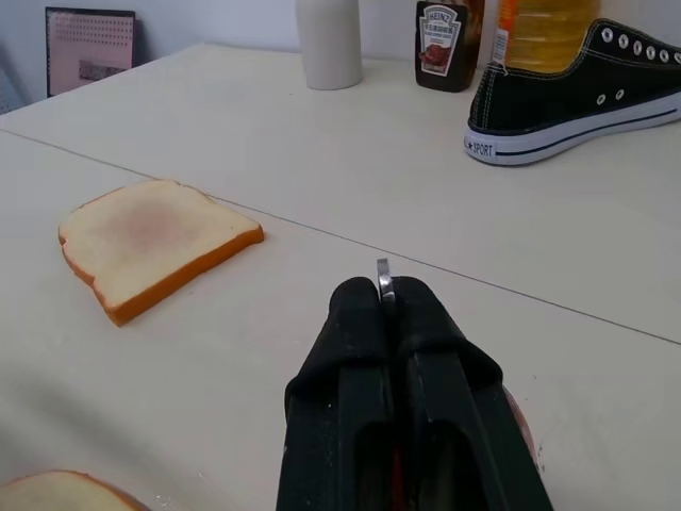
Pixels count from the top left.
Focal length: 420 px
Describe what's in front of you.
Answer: My black gripper is over a white tabletop with a slice of bread to the left, part of another at the lower left, and a white container, a dark sauce bottle, a black sneaker and a container of yellowish liquid toward the back.
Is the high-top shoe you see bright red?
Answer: No, it's black with a white sole.
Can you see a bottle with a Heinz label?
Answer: Yes, near the back.
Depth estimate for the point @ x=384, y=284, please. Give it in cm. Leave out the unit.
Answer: 8.8
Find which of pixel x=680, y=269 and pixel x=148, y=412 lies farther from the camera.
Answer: pixel x=680, y=269
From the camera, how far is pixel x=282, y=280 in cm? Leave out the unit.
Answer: 27.7
